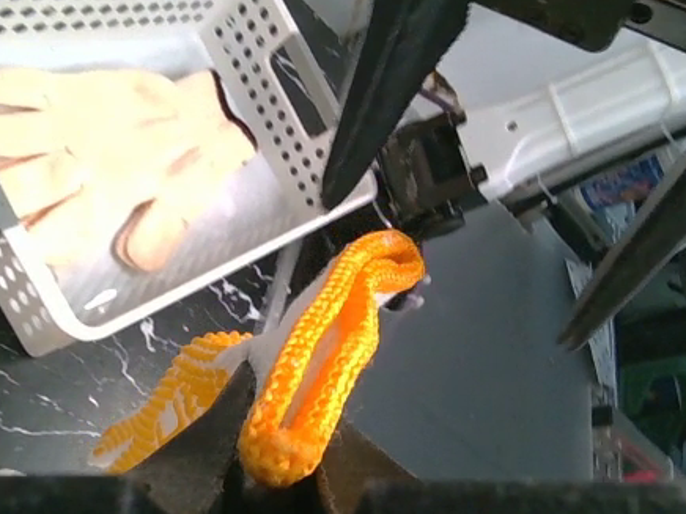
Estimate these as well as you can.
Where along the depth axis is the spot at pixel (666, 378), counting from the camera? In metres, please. 2.921 metres
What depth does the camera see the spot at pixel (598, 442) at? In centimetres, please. 80.8 centimetres
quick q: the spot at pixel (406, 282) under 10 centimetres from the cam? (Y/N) N
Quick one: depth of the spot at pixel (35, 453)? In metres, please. 0.319 metres
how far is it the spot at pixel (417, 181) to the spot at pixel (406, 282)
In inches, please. 14.2 inches
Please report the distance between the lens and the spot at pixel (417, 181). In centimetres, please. 48.4 centimetres
